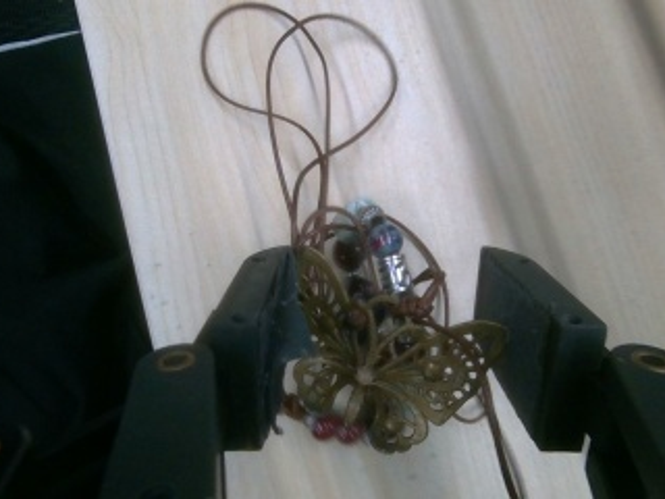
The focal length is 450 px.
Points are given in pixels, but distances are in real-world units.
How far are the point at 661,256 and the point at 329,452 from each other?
0.392 ft

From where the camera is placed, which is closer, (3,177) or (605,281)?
(605,281)

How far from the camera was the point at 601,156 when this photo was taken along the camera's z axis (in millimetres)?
143

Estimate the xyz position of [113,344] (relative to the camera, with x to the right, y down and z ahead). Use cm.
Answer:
(-10.2, 4.4, 21.0)

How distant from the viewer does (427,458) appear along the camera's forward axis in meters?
0.13

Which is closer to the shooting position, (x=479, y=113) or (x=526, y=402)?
(x=526, y=402)

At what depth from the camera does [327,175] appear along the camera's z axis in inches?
5.43

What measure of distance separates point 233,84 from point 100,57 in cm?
4.2

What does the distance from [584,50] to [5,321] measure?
0.820 feet

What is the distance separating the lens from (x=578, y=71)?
146 millimetres

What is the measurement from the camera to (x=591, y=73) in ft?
0.48

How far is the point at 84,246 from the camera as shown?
234 mm

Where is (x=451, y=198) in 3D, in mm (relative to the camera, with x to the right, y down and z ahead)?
(37, -16, 139)

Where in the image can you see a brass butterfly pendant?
(391,364)

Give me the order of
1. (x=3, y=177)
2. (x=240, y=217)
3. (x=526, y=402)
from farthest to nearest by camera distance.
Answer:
1. (x=3, y=177)
2. (x=240, y=217)
3. (x=526, y=402)

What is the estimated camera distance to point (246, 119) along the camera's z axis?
0.456 ft

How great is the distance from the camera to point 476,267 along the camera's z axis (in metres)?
0.14

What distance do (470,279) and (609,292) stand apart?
4.4cm
